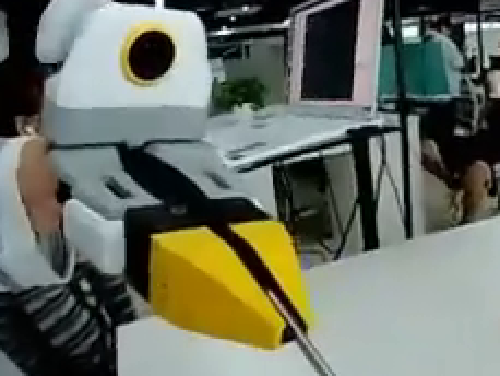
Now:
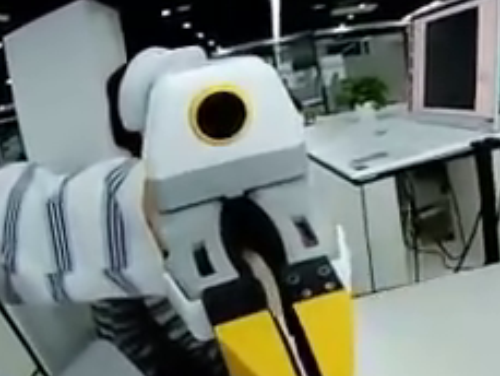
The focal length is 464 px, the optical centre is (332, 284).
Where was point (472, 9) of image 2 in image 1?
[354, 0]
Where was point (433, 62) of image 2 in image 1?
[312, 54]
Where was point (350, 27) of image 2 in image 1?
[232, 29]
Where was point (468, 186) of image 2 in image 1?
[345, 177]
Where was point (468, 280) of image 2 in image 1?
[350, 264]
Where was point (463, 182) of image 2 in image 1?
[340, 174]
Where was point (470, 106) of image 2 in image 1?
[347, 95]
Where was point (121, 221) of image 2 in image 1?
out of view
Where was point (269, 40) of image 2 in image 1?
hidden
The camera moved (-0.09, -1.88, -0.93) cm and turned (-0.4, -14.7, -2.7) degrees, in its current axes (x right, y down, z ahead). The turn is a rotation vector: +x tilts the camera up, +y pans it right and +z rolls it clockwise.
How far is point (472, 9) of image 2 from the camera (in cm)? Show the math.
Same point in image 1: (354, 0)
Lens distortion: too large to triangulate
Depth ≈ 65.1 cm
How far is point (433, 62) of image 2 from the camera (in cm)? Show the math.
Same point in image 1: (312, 54)
Lens distortion: too large to triangulate
Depth ≈ 82.0 cm
